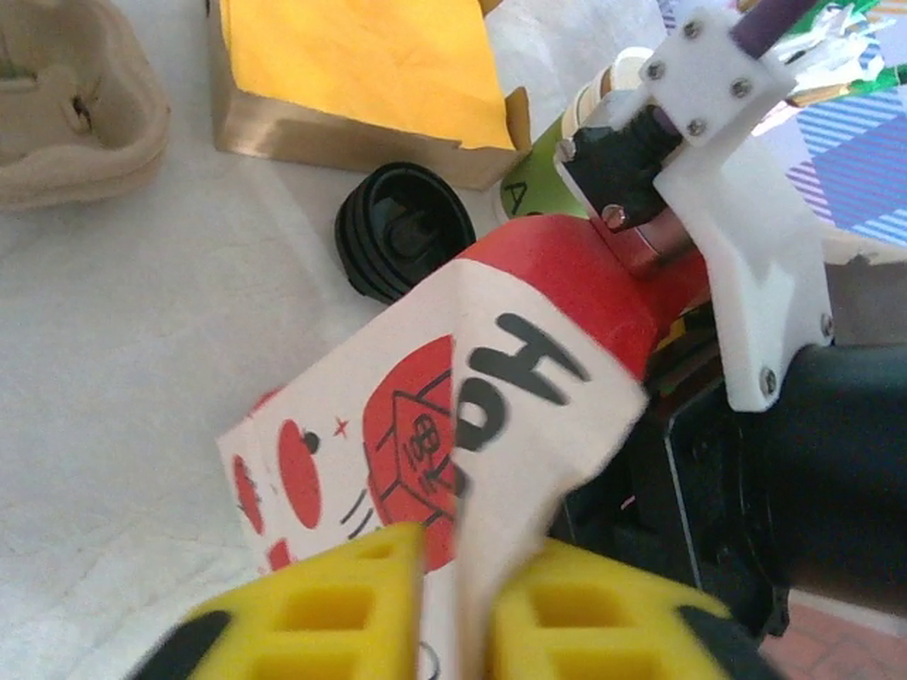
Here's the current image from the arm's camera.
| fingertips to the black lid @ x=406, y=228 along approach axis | 28.7cm. |
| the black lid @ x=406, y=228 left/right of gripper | Left. |
